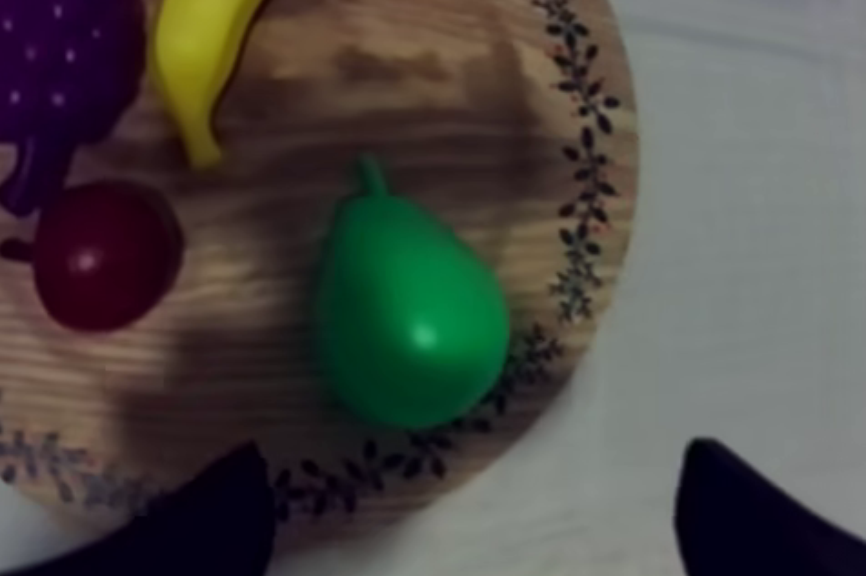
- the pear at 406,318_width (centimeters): 6.7
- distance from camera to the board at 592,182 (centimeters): 26.9
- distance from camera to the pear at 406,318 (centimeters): 19.8
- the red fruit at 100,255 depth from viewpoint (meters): 0.176
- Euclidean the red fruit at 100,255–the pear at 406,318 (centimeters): 9.1
